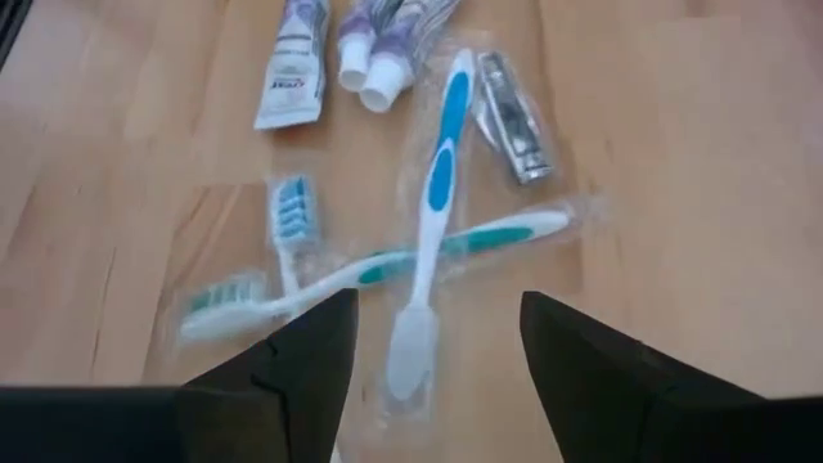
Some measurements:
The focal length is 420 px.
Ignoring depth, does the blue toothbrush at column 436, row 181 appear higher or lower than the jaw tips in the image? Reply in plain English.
In the image, the blue toothbrush at column 436, row 181 appears higher than the jaw tips.
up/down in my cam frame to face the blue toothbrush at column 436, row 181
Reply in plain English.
Up, as the camera sees it.
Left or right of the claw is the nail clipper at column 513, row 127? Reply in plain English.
Looks like right.
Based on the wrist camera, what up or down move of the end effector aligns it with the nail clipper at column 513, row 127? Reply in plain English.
Should be 3.5 cm up.
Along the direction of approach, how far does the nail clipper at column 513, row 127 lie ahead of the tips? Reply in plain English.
Still 9.5 cm.
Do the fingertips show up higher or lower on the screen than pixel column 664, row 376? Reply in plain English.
In the image, the fingertips appear higher than pixel column 664, row 376.
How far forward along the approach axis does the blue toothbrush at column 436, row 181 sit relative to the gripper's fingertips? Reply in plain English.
About 7.5 cm.
